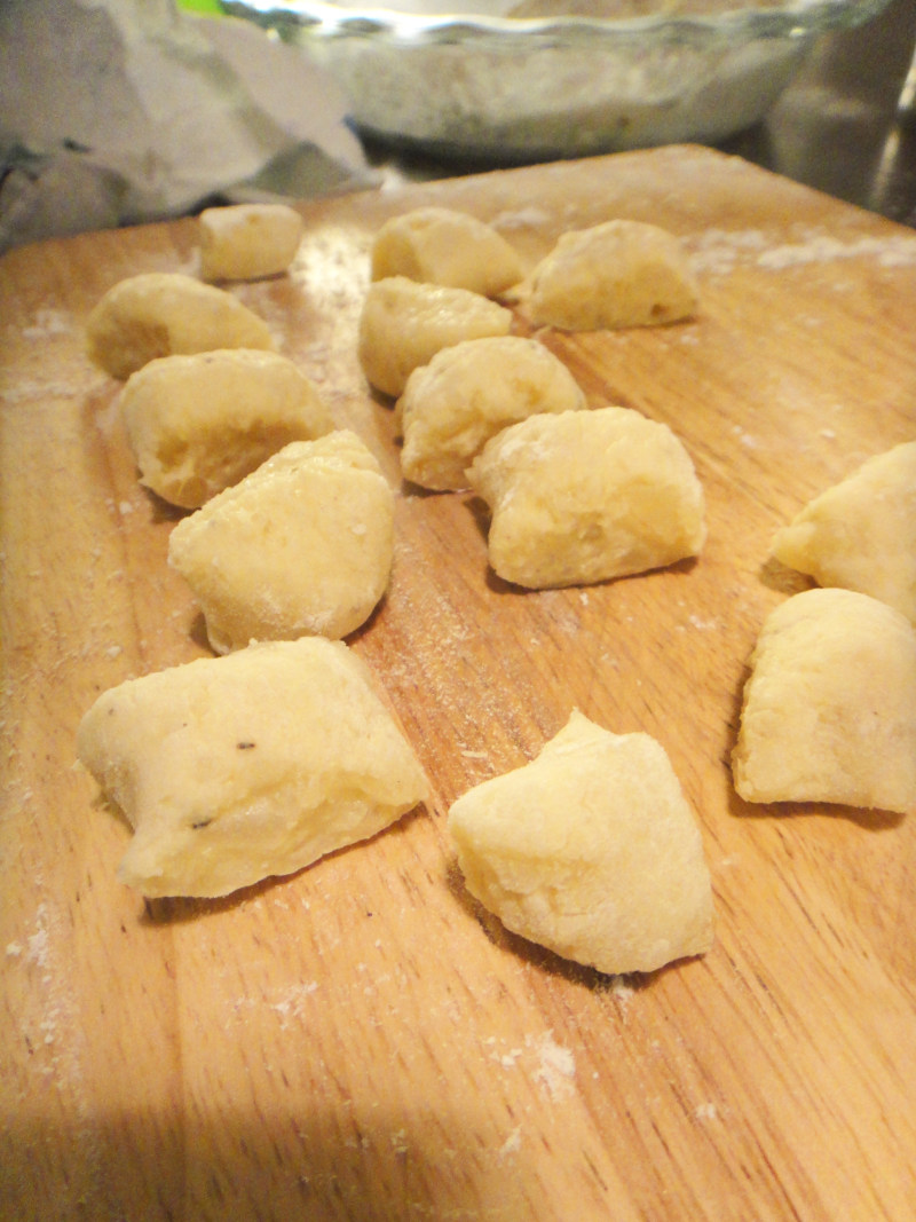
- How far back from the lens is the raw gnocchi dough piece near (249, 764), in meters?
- 0.110 m.
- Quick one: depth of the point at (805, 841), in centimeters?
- 11.7 cm.
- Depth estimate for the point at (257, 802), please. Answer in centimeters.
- 11.1 cm.
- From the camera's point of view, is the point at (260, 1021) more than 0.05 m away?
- Yes.
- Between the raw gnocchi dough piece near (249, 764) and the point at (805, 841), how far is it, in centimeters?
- 5.3 cm.
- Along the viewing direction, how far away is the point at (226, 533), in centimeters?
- 12.9 cm.
